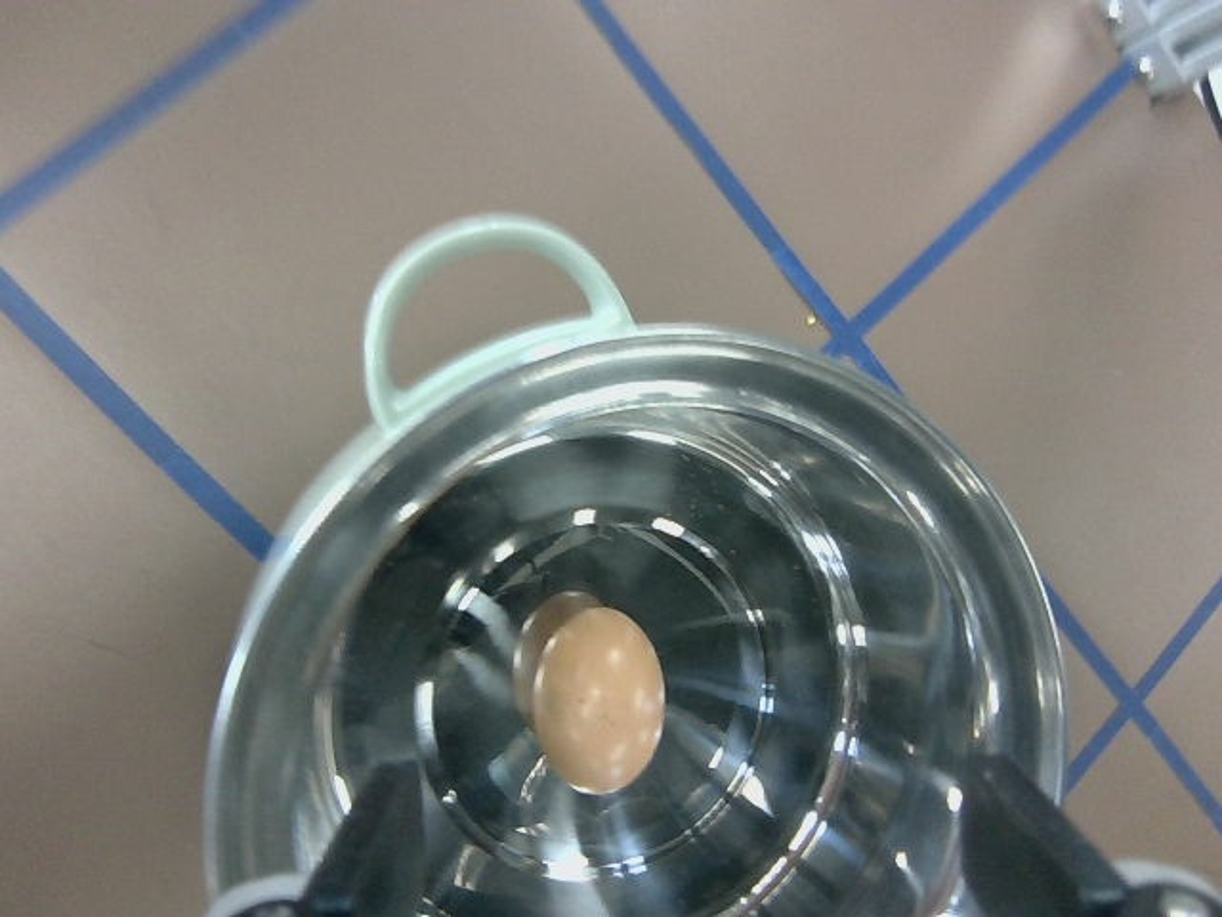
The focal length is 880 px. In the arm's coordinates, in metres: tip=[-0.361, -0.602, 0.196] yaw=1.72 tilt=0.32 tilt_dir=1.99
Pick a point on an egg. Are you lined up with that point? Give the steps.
Egg: at (587, 669)
Going straight down, the gripper lands at: (519, 622)
Error right in the image: about 0.013 m
Error up in the image: about -0.009 m
Image right, in the arm's axes = (cos(yaw), sin(yaw)) = (cos(1.72), sin(1.72)) = (-0.149, 0.989)
Image up, in the arm's axes = (-sin(yaw), cos(yaw)) = (-0.989, -0.149)
Move = error right * image right + error up * image up = 0.013 * (-0.149, 0.989) + (-0.009) * (-0.989, -0.149) = (0.007, 0.014) m
Target = tip + move = (-0.361, -0.602) + (0.007, 0.014) = (-0.354, -0.588) m
Distance to move = sqrt(0.007^2 + 0.014^2) = 0.016 m
Lined up (within 0.02 m)? 0.016 < 0.02, so yes
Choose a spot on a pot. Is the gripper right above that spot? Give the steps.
Pot: at (829, 581)
Going straight down, the gripper lands at: (519, 622)
Error right in the image: about 0.108 m
Error up in the image: about 0.011 m
Image right, in the arm's axes = (cos(yaw), sin(yaw)) = (cos(1.72), sin(1.72)) = (-0.149, 0.989)
Image up, in the arm's axes = (-sin(yaw), cos(yaw)) = (-0.989, -0.149)
Move = error right * image right + error up * image up = 0.108 * (-0.149, 0.989) + 0.011 * (-0.989, -0.149) = (-0.027, 0.105) m
Target = tip + move = (-0.361, -0.602) + (-0.027, 0.105) = (-0.388, -0.497) m
Distance to move = sqrt((-0.027)^2 + 0.105^2) = 0.108 m
Lined up (within 0.02 m)? 0.108 >= 0.02, so no
